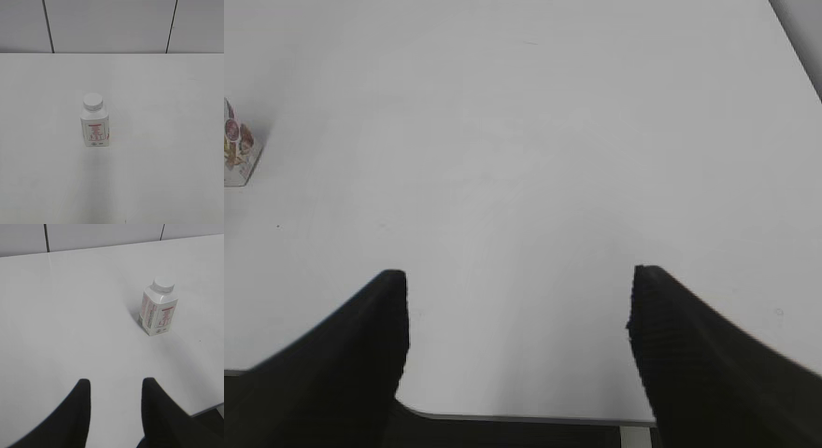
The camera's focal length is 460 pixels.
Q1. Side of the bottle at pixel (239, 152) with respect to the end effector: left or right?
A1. left

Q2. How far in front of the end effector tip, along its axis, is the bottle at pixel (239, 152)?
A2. approx. 0.295 m

